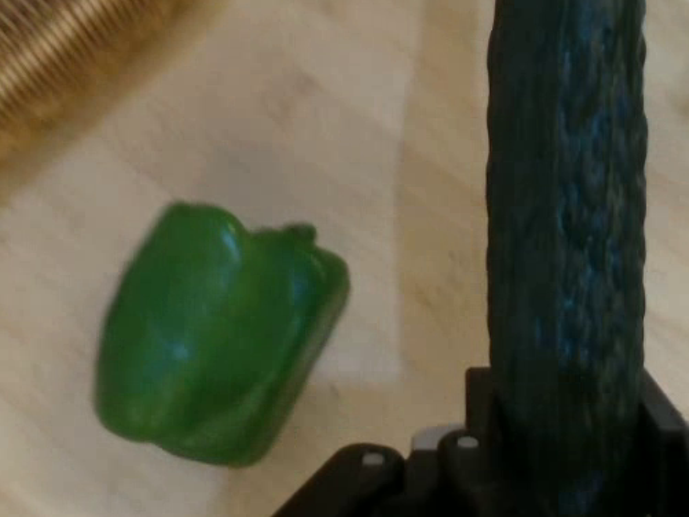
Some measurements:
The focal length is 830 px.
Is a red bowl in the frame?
nope
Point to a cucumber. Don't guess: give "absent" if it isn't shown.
(568, 217)
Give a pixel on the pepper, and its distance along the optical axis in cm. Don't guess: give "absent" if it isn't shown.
(211, 334), 25 cm
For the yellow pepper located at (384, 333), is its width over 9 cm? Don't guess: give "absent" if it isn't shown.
absent
